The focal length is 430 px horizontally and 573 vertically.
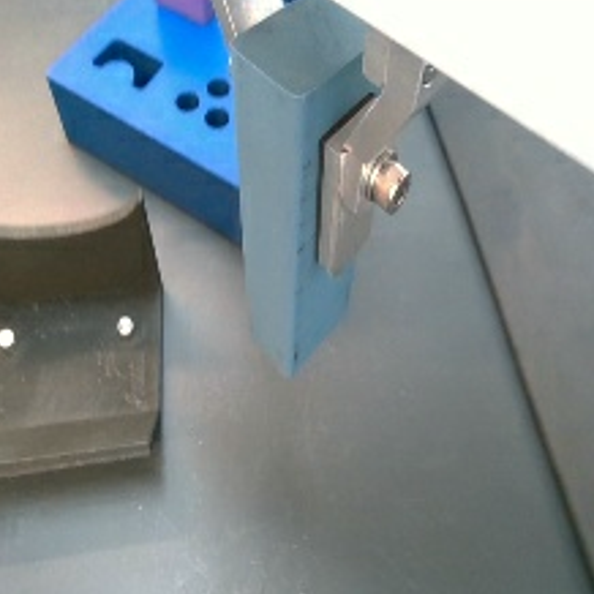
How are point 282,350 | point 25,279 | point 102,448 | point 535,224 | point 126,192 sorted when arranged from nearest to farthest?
1. point 282,350
2. point 102,448
3. point 25,279
4. point 535,224
5. point 126,192

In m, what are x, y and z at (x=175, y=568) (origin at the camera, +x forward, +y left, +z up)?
(0.236, 0.068, -0.114)

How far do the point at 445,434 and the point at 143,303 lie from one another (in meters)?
0.217

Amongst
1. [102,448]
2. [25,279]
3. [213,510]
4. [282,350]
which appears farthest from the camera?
[25,279]

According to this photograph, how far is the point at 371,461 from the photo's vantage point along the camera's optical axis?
0.892 ft

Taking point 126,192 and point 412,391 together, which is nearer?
point 412,391

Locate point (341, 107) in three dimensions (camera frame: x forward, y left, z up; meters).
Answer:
(0.115, -0.012, 0.038)

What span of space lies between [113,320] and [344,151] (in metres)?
0.227

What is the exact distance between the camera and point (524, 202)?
0.326m

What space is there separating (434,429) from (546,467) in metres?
0.075

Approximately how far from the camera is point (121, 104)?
1.024ft

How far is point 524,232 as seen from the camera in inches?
12.67

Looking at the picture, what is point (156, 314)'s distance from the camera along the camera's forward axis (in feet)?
0.959

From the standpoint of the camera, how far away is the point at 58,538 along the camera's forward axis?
9.29 inches

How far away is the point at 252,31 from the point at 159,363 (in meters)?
0.203

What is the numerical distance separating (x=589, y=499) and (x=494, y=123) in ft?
0.741

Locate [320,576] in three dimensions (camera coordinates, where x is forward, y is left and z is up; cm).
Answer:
(24.2, -1.3, -11.9)

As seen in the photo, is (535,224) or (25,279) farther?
(535,224)

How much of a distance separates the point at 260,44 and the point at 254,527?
0.675 feet

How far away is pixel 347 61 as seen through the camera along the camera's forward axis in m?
0.107

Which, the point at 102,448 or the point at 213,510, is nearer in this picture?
the point at 102,448

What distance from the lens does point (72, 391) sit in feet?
0.865

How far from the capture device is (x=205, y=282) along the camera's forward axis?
1.034 ft
